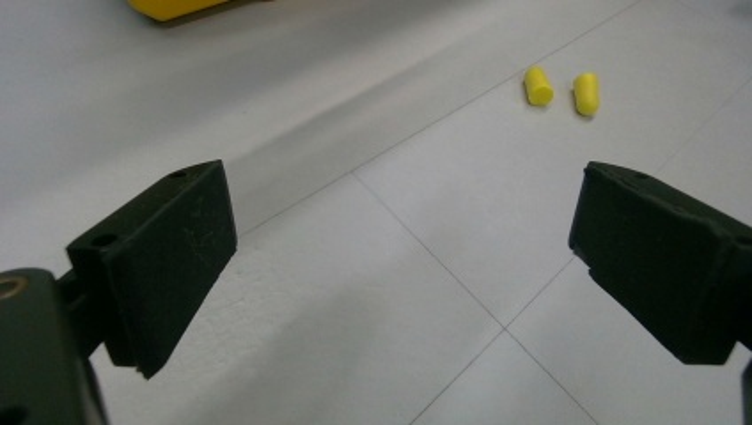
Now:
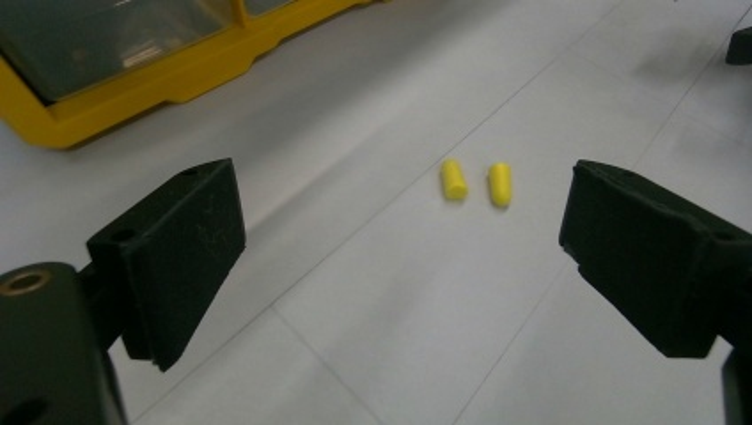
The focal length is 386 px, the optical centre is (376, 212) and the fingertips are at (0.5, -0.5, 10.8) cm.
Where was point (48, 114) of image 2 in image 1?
out of view
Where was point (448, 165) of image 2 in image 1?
[533, 71]
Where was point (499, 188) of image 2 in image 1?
[586, 96]
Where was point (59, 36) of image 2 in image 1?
out of view
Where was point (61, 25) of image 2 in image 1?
out of view
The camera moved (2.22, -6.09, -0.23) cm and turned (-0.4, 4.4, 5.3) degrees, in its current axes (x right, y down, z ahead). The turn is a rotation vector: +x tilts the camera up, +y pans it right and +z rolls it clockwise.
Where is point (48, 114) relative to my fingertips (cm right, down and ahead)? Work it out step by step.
Match in image 1: out of view, so can't triangulate
Depth by eye ≈ 18.7 cm
Right of the camera = (x − centre x) × depth / focal length = (48 − 376) × 18.7 / 386 = -15.9 cm
Down from the camera = (y − centre y) × depth / focal length = (114 − 212) × 18.7 / 386 = -4.7 cm
From the fingertips = (right, down, depth) − fingertips = (-15.9, -4.7, 18.7) − (0.5, -0.5, 10.8) = (-16.4, -4.2, 7.9) cm
Between the fingers? no
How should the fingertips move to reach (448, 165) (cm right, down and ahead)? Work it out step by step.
Match in image 1: (533, 71)
Lens distortion: small
With the camera's turn undone = (533, 71) rotated by (0.4, -4.4, -5.3) degrees = (487, 59)
Shift in y = 59 − 165 = -106 px
Pixels from centre = 59 − 212 = -153 px
Depth = (focal length × move down − pixels from centre × move ahead) / shift = (386 × (-6.09) − (-153) × (-0.23)) / (-106) = (-2350.74 − 35.19) / (-106) = -2385.93 / (-106) = 22.5 cm
Right of the camera = (x − centre x) × depth / focal length = (448 − 376) × 22.5 / 386 = 4.2 cm
Down from the camera = (y − centre y) × depth / focal length = (165 − 212) × 22.5 / 386 = -2.7 cm
From the fingertips = (right, down, depth) − fingertips = (4.2, -2.7, 22.5) − (0.5, -0.5, 10.8) = (3.7, -2.2, 11.7) cm
Between the fingers? no
